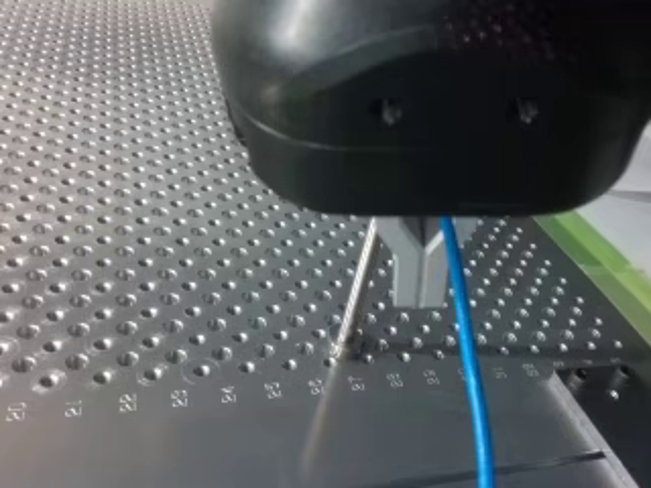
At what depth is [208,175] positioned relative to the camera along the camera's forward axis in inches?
16.73

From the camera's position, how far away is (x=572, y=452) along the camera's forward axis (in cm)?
27.8

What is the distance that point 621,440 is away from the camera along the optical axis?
0.284 metres

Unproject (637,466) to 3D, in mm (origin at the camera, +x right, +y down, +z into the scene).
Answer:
(143, 102, 272)

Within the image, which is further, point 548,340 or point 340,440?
point 548,340

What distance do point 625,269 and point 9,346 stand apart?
15.15 inches

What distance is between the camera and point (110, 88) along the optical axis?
50.8cm

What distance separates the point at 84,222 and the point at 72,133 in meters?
0.110

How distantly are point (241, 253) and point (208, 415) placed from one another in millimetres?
122

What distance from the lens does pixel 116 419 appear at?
0.817 ft

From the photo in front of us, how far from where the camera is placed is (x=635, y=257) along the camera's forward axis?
1.482 ft

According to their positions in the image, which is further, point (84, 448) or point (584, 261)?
point (584, 261)

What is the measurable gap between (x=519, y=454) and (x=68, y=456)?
18.6cm

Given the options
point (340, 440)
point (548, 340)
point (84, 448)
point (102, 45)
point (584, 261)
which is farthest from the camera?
point (102, 45)

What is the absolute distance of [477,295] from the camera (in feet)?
1.217

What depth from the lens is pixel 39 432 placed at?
0.239m

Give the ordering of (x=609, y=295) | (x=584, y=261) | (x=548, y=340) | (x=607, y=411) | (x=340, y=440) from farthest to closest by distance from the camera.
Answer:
(x=584, y=261)
(x=609, y=295)
(x=548, y=340)
(x=607, y=411)
(x=340, y=440)

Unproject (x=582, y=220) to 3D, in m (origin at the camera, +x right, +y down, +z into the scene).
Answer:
(0.206, -0.019, 0.484)

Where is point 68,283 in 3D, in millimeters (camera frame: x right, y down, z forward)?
(-124, 19, 311)

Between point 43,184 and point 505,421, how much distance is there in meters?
0.291

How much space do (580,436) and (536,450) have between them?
29 mm

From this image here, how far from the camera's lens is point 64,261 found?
325 millimetres

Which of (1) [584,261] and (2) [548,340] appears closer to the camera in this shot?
(2) [548,340]
